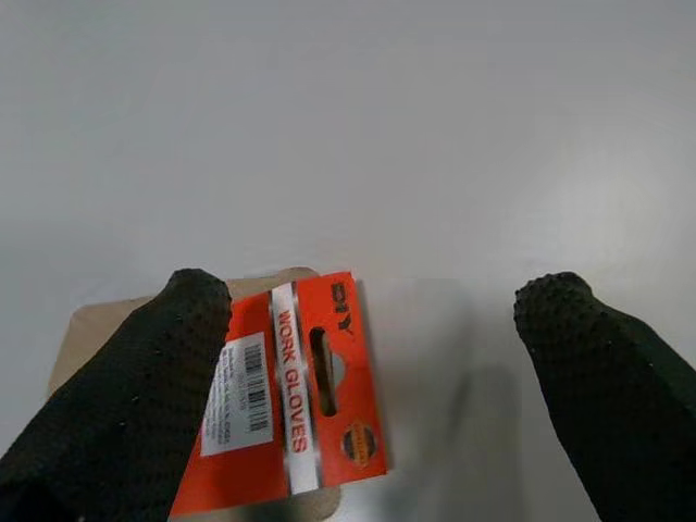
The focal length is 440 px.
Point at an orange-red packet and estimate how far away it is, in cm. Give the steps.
Pixel: (269, 443)
Edges: (245, 299), (281, 497)
Span in pixels = √((281 - 245)² + (497 - 299)²) = 201 px
Real span ≈ 5.2 cm
Distance from the camera = focal length · real span / span in pixels = 440 · 5.2 / 201 = 11.4 cm
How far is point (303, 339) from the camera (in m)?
0.119
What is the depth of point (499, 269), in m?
0.132
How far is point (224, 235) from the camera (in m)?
0.152
